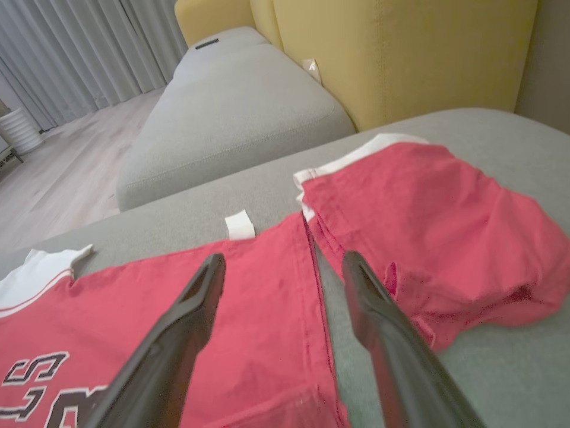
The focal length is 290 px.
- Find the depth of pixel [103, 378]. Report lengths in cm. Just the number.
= 20.7
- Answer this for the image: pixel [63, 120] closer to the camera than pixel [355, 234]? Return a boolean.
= false
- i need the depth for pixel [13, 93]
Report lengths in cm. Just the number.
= 312.3
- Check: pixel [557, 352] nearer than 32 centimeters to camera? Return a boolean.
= true
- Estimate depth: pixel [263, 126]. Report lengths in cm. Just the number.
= 63.3
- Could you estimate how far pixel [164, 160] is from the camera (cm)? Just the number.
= 63.8
